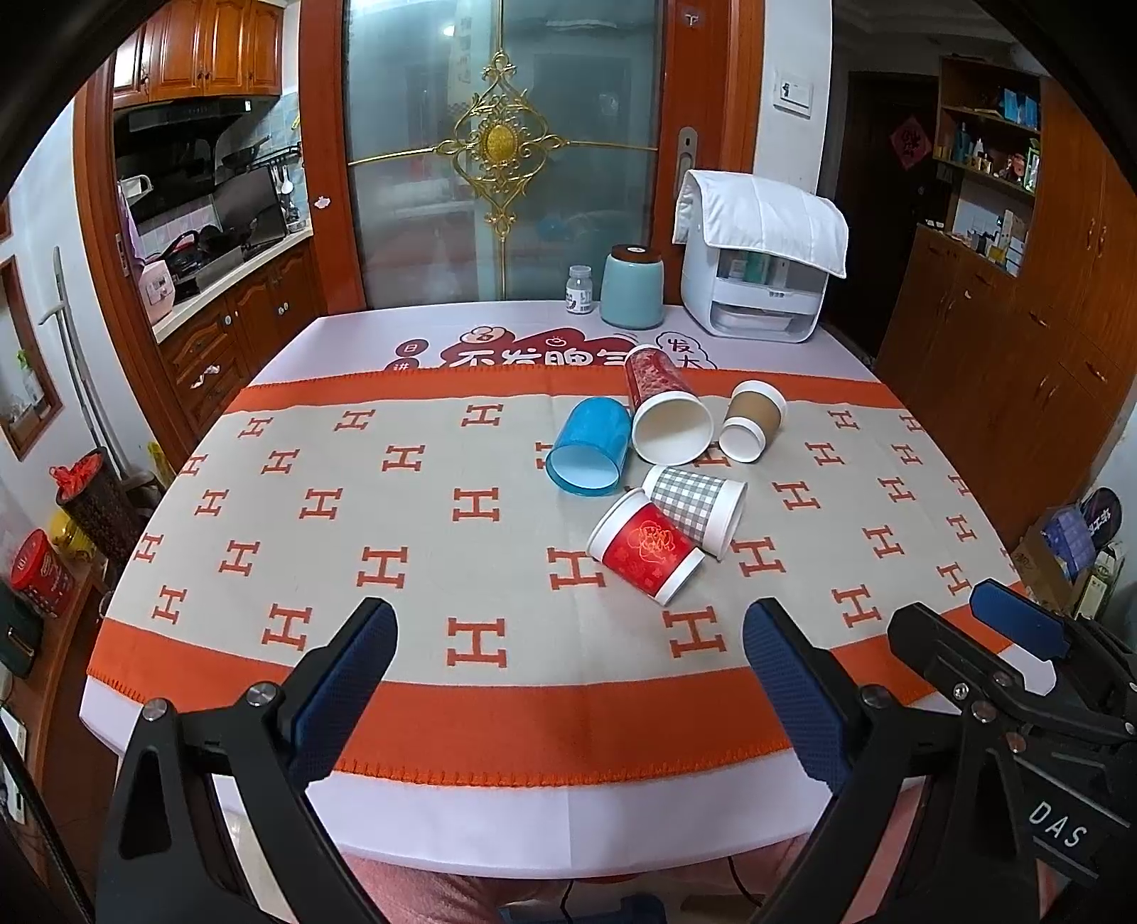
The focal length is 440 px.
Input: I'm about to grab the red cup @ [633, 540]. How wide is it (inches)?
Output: Approximately 2.3 inches
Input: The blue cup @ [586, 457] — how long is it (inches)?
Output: Approximately 4.5 inches
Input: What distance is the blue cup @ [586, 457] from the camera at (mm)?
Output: Approximately 433 millimetres
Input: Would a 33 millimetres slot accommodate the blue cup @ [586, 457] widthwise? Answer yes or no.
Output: No
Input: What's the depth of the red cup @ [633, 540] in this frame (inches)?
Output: Approximately 13.5 inches
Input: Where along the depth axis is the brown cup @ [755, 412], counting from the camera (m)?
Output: Approximately 0.479 metres
